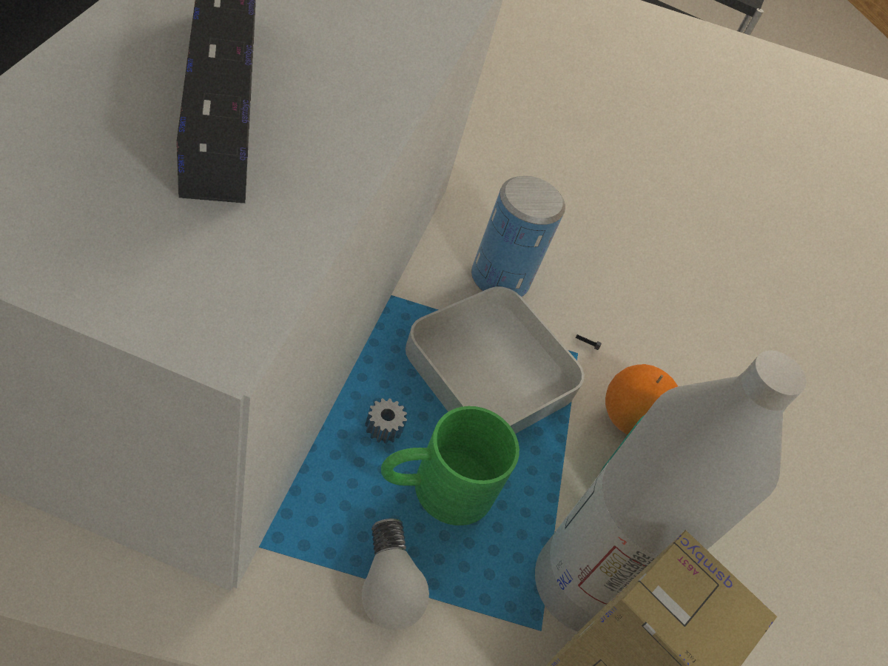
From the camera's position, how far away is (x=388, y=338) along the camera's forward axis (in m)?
0.81

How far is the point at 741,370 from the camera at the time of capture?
2.908 ft

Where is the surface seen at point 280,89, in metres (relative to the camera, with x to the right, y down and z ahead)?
(-0.115, -0.171, 0.579)

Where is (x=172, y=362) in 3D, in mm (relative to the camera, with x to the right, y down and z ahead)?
(-140, 15, 425)

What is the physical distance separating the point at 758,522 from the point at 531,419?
0.23m

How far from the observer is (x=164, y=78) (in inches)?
22.01

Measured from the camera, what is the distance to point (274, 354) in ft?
1.45

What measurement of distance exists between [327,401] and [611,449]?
10.91 inches

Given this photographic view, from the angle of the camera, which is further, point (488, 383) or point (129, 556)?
point (488, 383)

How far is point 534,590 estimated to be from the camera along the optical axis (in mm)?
680

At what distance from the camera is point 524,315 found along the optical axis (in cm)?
84.5

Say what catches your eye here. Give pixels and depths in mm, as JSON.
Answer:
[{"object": "bottle", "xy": [671, 485], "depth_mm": 497}, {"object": "tray", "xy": [494, 358], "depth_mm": 817}]

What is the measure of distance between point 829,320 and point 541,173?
38.2 cm

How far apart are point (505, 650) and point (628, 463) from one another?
8.30 inches

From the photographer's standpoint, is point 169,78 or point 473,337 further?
point 473,337

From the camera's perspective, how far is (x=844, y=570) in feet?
2.49

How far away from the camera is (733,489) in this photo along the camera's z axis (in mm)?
485

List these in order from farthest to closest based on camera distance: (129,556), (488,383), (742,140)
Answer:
(742,140) > (488,383) > (129,556)
